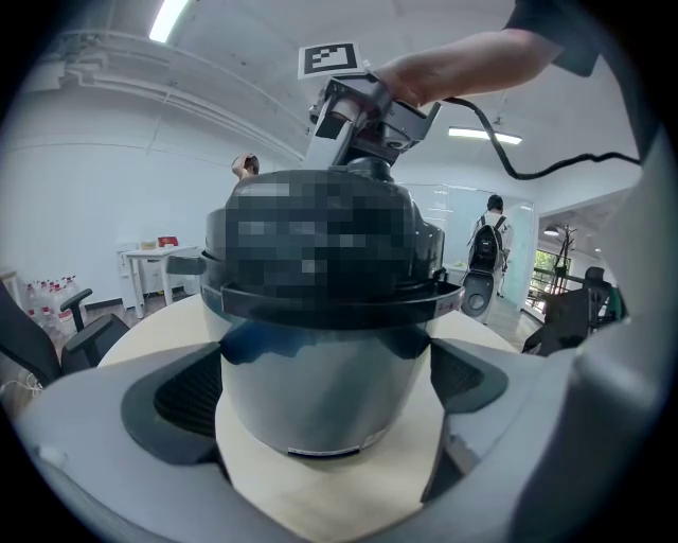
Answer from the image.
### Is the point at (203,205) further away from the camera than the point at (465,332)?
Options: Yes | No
Yes

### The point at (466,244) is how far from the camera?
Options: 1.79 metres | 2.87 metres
2.87 metres

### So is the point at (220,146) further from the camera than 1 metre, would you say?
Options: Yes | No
Yes

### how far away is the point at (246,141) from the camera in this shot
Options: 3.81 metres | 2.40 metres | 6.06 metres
2.40 metres

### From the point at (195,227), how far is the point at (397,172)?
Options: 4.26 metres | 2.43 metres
4.26 metres

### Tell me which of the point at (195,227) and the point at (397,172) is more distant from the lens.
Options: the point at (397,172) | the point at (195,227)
the point at (397,172)

